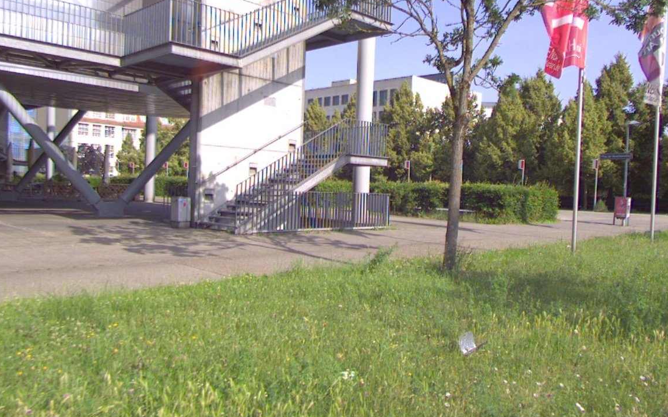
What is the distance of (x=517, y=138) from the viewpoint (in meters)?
53.1

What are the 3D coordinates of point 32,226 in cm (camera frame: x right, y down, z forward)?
(-781, 44, 1487)

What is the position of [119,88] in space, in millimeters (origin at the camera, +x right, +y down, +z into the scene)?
(-6727, -3639, 17991)

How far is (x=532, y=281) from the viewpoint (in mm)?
8231

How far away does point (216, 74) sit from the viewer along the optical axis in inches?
628

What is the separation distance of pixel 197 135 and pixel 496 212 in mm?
12740

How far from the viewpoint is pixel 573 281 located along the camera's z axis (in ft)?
28.4

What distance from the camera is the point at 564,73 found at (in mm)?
11594

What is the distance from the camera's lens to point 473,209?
24222 mm

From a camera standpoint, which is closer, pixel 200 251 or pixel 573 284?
pixel 573 284

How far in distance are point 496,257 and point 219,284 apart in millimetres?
6336

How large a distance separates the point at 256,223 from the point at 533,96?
154 feet

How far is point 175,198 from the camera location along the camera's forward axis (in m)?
15.5

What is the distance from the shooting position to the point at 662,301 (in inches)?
273

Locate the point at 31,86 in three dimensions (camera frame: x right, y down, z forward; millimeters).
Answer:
(-9250, -3599, 17493)

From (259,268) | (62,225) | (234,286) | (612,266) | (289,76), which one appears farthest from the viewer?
(289,76)

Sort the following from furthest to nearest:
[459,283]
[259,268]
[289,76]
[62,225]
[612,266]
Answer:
[289,76]
[62,225]
[612,266]
[259,268]
[459,283]

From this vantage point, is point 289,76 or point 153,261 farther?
point 289,76

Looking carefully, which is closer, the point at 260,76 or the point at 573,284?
the point at 573,284

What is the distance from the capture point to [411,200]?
26.8m

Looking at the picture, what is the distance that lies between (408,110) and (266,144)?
51435 mm

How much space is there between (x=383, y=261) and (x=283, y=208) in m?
6.07

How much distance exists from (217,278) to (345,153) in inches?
369
